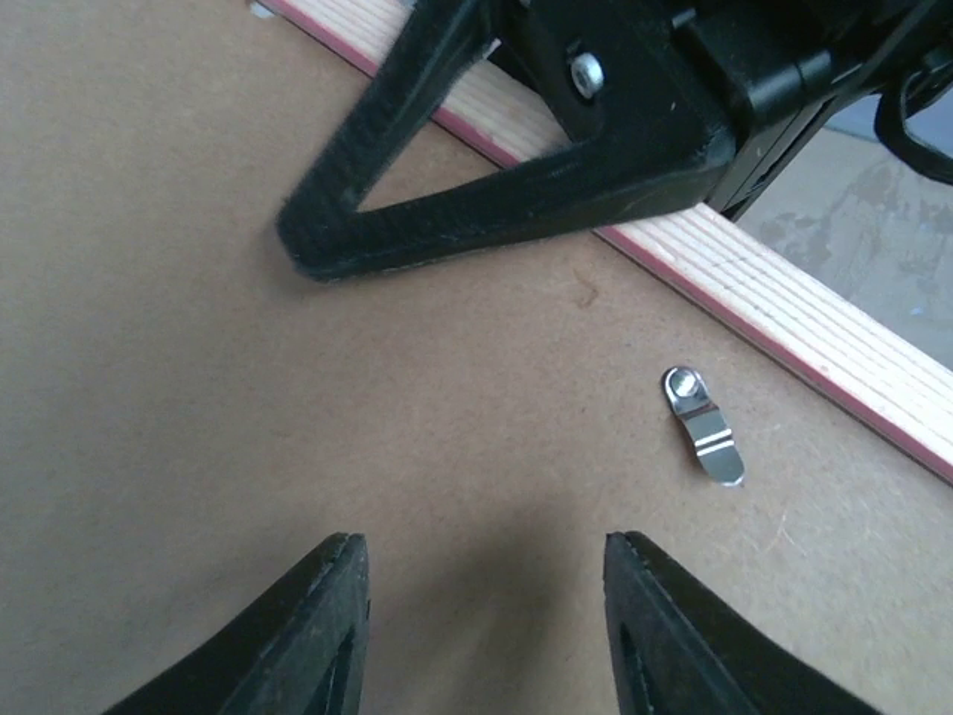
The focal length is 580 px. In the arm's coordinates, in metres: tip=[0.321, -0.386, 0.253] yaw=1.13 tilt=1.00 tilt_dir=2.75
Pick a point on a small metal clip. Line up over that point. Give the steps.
Small metal clip: at (687, 391)
Spot straight below the gripper: (494, 582)
Error right in the image ≈ 0.039 m
Error up in the image ≈ 0.033 m
Image right, in the arm's axes = (cos(yaw), sin(yaw)) = (cos(1.13), sin(1.13)) = (0.427, 0.904)
Image up, in the arm's axes = (-sin(yaw), cos(yaw)) = (-0.904, 0.427)
Move = error right × image right + error up × image up = 0.039 × (0.427, 0.904) + 0.033 × (-0.904, 0.427) = (-0.013, 0.049) m
Goal = tip + move = (0.321, -0.386) + (-0.013, 0.049) = (0.308, -0.337) m
Length of the move = √((-0.013)² + 0.049²) = 0.051 m
Lined up already (within 0.02 m)? 0.051 ≥ 0.02, so no
